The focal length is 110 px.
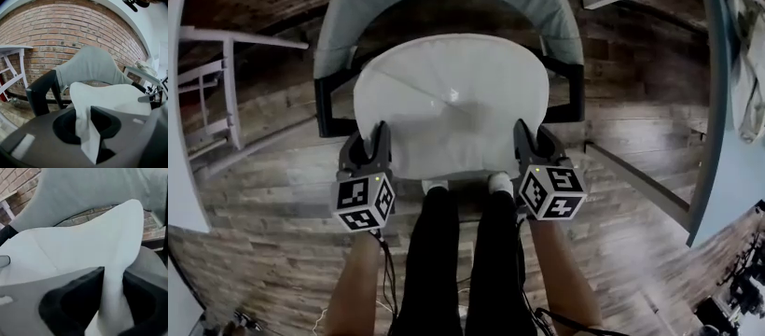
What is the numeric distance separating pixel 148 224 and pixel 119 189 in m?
0.42

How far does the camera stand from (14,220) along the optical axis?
351mm

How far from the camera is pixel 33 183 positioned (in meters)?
0.58

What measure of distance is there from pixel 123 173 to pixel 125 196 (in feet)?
0.22

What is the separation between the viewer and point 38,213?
0.38m

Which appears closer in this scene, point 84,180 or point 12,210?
point 84,180

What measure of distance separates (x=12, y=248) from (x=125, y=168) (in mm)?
360

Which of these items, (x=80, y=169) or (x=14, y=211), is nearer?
(x=80, y=169)

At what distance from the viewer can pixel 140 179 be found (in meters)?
0.17

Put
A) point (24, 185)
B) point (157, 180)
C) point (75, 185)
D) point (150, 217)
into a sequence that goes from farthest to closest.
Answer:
point (24, 185), point (150, 217), point (75, 185), point (157, 180)

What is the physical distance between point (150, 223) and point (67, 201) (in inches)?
19.69

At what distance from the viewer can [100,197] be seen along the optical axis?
0.32 metres

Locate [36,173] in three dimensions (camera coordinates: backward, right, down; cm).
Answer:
(-51.2, -31.3, -44.0)

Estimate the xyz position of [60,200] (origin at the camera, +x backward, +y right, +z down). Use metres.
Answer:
(-0.368, -0.095, -0.185)

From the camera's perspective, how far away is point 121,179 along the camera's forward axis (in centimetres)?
21.9

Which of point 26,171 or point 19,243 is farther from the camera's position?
point 26,171

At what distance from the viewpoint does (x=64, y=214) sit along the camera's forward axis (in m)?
0.40

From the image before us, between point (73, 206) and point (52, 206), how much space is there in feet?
0.27

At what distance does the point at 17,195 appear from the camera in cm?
70.0

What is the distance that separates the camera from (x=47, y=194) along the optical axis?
13.97 inches

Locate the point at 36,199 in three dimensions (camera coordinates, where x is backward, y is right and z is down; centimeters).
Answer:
(-35.8, -18.6, -18.3)

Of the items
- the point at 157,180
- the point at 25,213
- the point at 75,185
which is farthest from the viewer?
the point at 25,213

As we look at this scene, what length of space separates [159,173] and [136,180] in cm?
8.5
